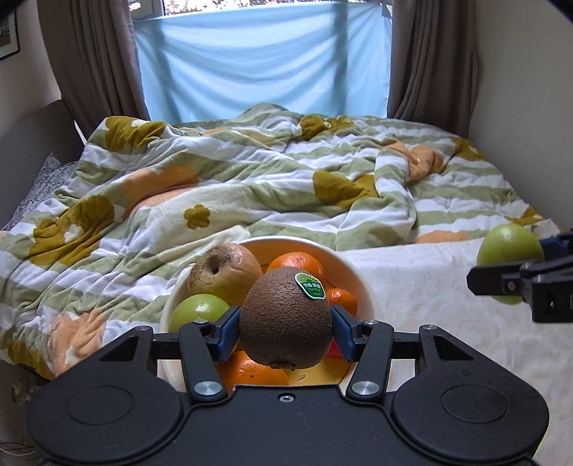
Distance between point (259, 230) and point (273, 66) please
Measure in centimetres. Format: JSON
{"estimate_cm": 98.6}
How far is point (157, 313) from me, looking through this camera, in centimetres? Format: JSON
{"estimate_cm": 44.8}
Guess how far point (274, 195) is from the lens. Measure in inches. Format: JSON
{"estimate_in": 25.3}
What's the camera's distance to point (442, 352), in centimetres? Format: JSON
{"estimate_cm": 8.4}
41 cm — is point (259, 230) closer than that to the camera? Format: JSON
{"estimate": false}
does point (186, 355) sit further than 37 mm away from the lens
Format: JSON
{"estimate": true}
